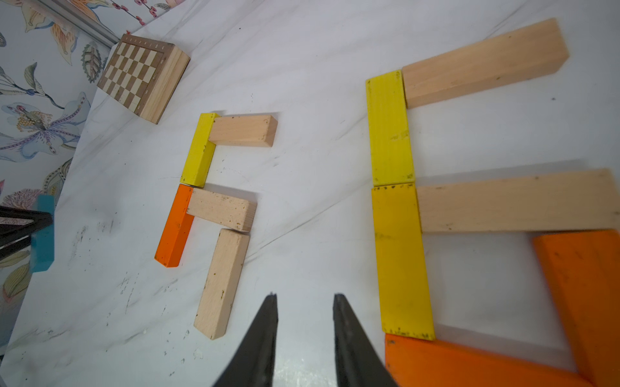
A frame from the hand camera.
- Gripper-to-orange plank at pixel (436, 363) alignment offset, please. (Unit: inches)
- right 3.0 inches and down 2.1 inches
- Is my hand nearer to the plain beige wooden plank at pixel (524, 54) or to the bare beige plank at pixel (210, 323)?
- the bare beige plank
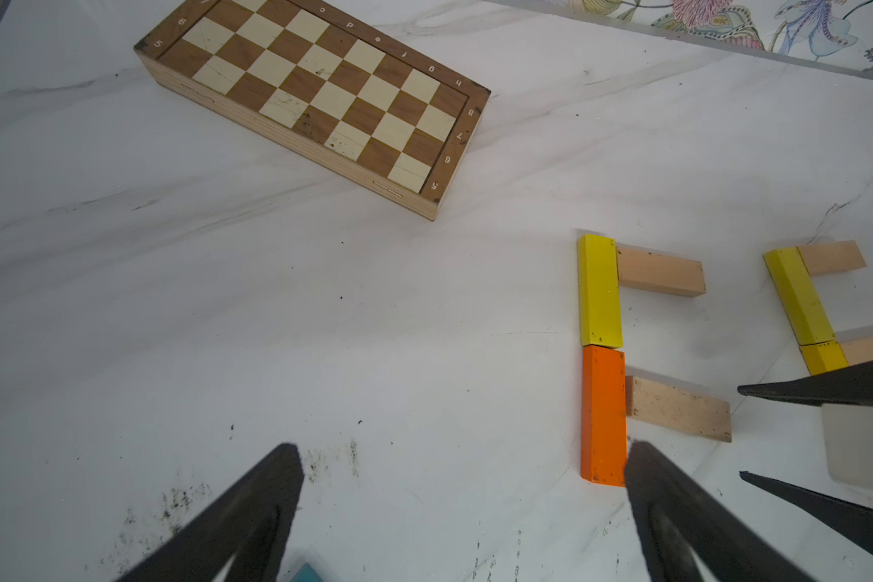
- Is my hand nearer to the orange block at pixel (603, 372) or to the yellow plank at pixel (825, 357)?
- the orange block
